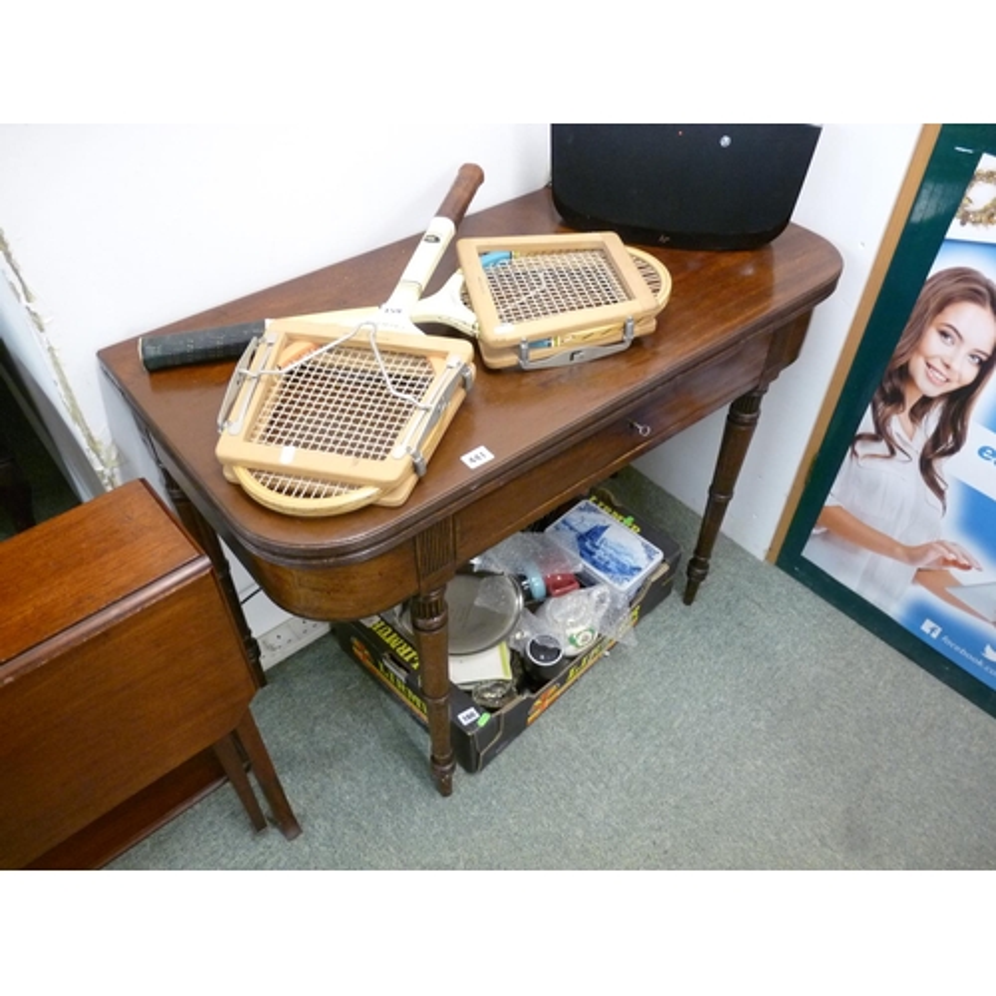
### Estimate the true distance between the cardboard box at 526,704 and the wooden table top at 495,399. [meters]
0.65m

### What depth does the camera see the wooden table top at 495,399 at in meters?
1.43m

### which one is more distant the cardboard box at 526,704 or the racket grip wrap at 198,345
the cardboard box

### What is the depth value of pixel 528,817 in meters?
1.87m

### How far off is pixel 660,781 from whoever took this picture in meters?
1.92m

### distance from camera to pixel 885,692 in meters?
2.07m

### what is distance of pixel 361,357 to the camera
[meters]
1.42m

